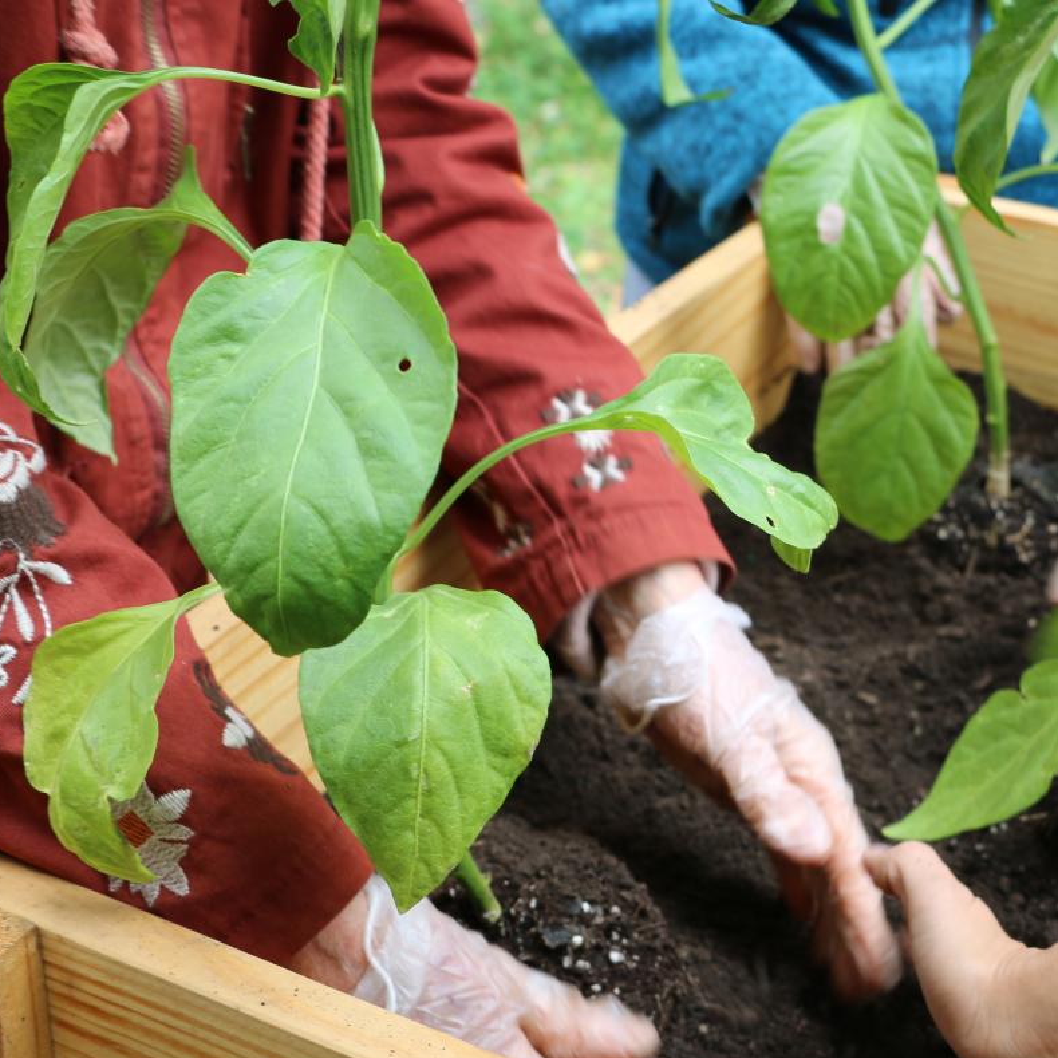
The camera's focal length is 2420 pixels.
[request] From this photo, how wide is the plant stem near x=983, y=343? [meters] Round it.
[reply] Approximately 0.01 m.
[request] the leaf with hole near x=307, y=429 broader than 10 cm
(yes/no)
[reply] No
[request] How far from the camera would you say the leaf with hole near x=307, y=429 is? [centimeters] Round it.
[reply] Roughly 71 cm from the viewpoint.
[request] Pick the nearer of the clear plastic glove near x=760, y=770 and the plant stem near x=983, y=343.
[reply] The clear plastic glove is in front.
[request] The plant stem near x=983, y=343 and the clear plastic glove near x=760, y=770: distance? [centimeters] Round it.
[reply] About 32 cm, straight-line.
